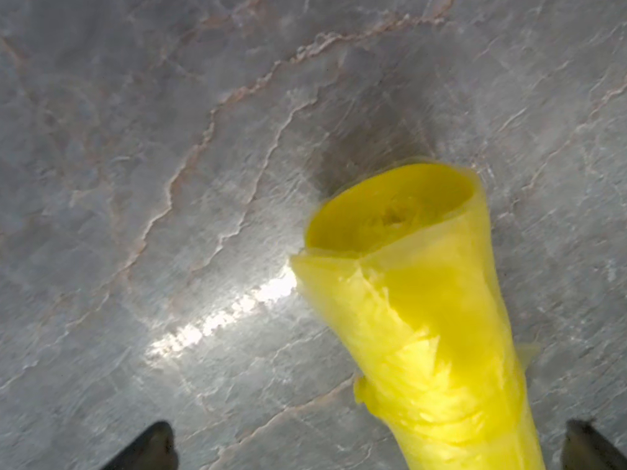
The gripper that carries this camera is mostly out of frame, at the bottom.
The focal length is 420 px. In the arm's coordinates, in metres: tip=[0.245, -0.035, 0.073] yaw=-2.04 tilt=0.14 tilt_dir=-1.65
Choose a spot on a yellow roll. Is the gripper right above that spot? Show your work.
Yellow roll: at (392, 266)
Going straight down, the gripper lands at: (356, 373)
Gap right in the picture ≈ 0.007 m
Gap up in the picture ≈ 0.037 m
Picture right, in the arm's axes = (cos(yaw), sin(yaw)) = (cos(-2.04), sin(-2.04)) = (-0.452, -0.892)
Picture up, in the arm's axes = (-sin(yaw), cos(yaw)) = (0.892, -0.452)
Move = gap right × picture right + gap up × picture up = 0.007 × (-0.452, -0.892) + 0.037 × (0.892, -0.452) = (0.030, -0.023) m
New position = tip + move = (0.245, -0.035) + (0.030, -0.023) = (0.275, -0.058) m
Distance to move = √(0.030² + (-0.023)²) = 0.038 m
Lined up (within 0.02 m)? 0.038 ≥ 0.02, so no
